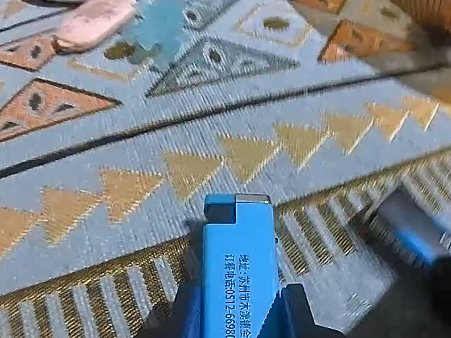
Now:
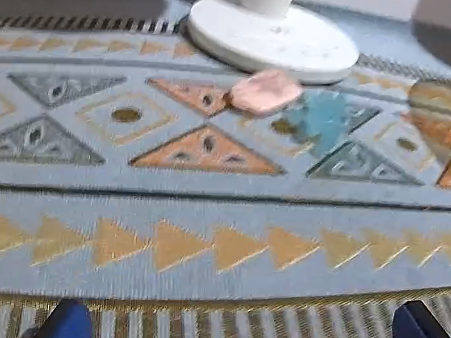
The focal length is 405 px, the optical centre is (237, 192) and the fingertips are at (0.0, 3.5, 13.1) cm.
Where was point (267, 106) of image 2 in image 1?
[96, 35]
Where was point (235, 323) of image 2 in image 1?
[75, 300]
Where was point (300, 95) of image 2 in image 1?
[134, 9]
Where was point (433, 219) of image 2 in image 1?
[316, 102]
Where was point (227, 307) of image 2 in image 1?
[64, 284]
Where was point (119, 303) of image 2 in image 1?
out of view
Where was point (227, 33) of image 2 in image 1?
out of view
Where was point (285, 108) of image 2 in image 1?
[120, 29]
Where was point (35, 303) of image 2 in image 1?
out of view
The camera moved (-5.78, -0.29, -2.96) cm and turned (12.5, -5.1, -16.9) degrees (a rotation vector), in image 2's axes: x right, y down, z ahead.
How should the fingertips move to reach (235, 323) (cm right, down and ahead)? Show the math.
In image 1: (75, 300)
Lens distortion: too large to triangulate
Estimated depth ≈ 15.6 cm
Right of the camera ≈ -0.1 cm
Down from the camera ≈ 5.2 cm
From the fingertips = (right, down, depth) − fingertips = (-0.1, 5.2, 15.6) − (0.0, 3.5, 13.1) = (-0.1, 1.7, 2.5) cm
If I closed now, would that point be between the fingertips? no
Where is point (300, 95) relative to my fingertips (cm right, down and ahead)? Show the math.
In image 1: (134, 9)
Lens distortion: large, but it has little effect on this depth
With the camera's turn undone = (134, 9) rotated by (-12.5, 5.1, 16.9) degrees = (217, 93)
Disparity in x = 217 − 300 = -83 px
Pixels from centre = 217 − 237 = -20 px
Depth = (focal length × move right − pixels from centre × move ahead) / disparity = (405 × (-5.78) − (-20) × (-2.96)) / (-83) = (-2340.9 − 59.2) / (-83) = -2400.1 / (-83) = 28.9 cm
Right of the camera ≈ 4.6 cm
Down from the camera ≈ -7.1 cm
From the fingertips = (right, down, depth) − fingertips = (4.6, -7.1, 28.9) − (0.0, 3.5, 13.1) = (4.6, -10.6, 15.8) cm
If I closed now, would that point be between the fingertips? no
